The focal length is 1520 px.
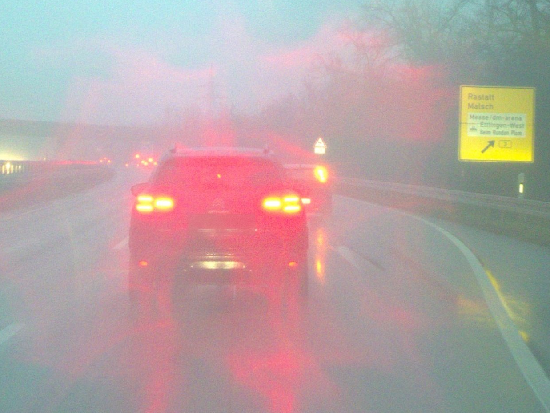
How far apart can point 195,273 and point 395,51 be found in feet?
104

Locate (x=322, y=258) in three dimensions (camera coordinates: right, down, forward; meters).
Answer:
(0.44, 0.48, 14.22)

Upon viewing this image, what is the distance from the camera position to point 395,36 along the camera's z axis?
1777 inches

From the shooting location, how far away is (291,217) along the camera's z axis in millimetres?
14163

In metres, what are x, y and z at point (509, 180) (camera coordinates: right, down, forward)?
(6.94, -0.76, 45.10)

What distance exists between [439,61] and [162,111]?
31818 millimetres

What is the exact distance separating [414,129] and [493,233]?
3855mm

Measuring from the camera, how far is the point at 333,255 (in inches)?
560

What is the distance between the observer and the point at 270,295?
558 inches

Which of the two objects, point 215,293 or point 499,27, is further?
point 499,27

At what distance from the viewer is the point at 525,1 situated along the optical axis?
44.8 metres

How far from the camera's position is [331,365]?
1406 centimetres

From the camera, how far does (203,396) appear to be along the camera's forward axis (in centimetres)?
1400

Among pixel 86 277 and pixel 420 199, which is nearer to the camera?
pixel 86 277

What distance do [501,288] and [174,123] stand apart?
32275mm

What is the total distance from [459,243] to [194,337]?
31825 millimetres

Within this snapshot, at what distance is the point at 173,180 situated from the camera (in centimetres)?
1415

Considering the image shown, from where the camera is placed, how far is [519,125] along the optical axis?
45040mm

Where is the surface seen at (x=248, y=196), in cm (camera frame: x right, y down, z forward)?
(-25, -9, 1405)

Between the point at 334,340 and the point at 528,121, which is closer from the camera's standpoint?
the point at 334,340

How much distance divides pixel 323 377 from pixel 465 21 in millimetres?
32092
